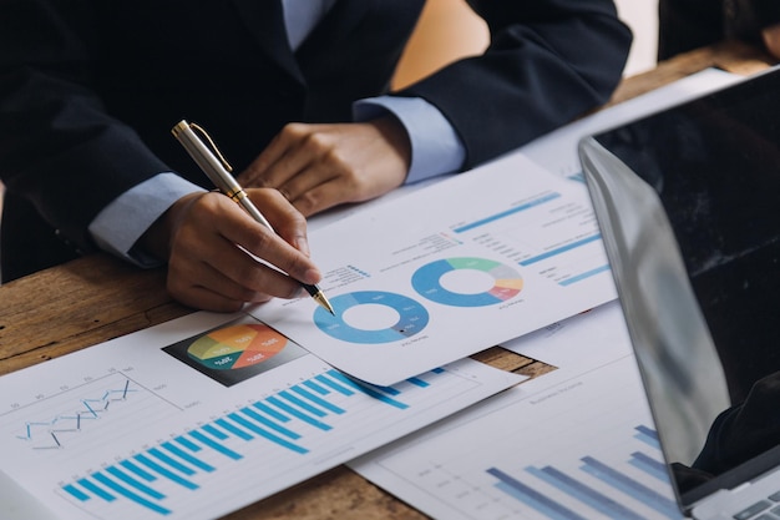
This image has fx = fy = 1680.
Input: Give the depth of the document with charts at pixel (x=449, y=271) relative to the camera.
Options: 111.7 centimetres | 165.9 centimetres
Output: 111.7 centimetres
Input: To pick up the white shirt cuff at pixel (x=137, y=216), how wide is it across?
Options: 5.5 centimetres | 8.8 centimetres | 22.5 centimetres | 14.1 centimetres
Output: 5.5 centimetres
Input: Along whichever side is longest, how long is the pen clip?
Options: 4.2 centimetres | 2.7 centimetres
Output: 4.2 centimetres
